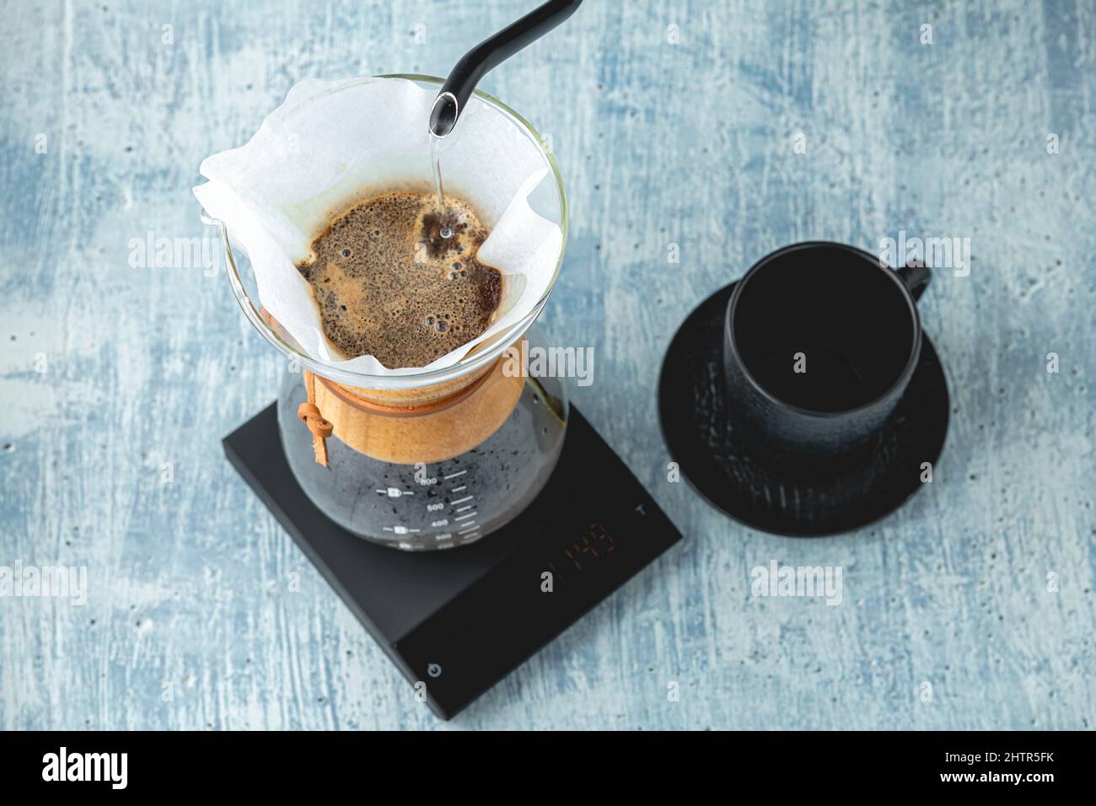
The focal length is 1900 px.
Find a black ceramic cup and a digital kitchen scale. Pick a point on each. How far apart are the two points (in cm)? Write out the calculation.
Black ceramic cup: pixel (820, 349), depth: about 81.2 cm
Digital kitchen scale: pixel (483, 576), depth: about 80.0 cm
Difference across the image: about 17.3 cm
Depth difference = 81.2 - 80.0 = 1.2 cm
Total distance = sqrt(difference across the image^2 + depth difference^2) = sqrt(17.3^2 + 1.2^2) = 17.3 cm
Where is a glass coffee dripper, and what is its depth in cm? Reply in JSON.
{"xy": [424, 418], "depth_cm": 70.1}
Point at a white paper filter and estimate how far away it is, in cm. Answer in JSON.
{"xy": [368, 163], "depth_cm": 69.2}
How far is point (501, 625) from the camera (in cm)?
81.0
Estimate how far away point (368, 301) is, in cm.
68.9
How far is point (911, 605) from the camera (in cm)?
84.2
